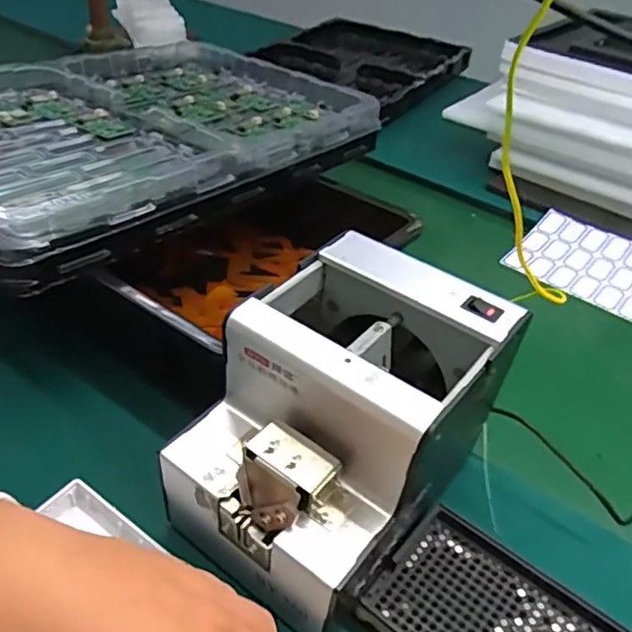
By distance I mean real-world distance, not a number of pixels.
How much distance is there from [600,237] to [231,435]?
0.59 metres

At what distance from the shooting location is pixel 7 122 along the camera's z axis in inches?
24.77

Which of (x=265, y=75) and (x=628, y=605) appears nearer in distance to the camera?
(x=628, y=605)

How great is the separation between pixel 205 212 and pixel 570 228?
47.4 centimetres

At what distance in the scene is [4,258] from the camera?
1.286 feet

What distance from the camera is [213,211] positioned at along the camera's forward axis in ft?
1.80

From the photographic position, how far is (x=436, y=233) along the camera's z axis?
2.694 ft

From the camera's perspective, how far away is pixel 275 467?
11.83 inches

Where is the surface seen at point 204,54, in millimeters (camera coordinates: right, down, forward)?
(-173, -396, 934)

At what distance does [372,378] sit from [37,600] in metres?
0.17

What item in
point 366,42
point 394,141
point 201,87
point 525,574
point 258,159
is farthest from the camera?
point 366,42

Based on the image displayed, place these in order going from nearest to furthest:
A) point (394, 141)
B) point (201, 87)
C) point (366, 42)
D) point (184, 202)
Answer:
point (184, 202) < point (201, 87) < point (394, 141) < point (366, 42)

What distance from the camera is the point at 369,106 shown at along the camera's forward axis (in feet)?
2.38

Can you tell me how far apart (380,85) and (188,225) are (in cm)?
82.6

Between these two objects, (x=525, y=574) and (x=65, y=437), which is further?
(x=65, y=437)

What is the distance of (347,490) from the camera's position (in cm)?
31.4

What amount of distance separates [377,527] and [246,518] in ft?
0.23

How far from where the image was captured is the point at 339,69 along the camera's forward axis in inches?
50.69

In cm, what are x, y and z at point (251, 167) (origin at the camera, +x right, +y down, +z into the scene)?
(-6.4, -14.0, 57.9)

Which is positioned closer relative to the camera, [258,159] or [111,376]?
[111,376]

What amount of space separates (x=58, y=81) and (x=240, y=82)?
0.795 feet

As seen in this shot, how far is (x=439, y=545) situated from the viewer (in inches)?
14.75

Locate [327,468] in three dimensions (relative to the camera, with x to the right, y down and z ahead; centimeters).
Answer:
(0.5, 7.9, 30.2)
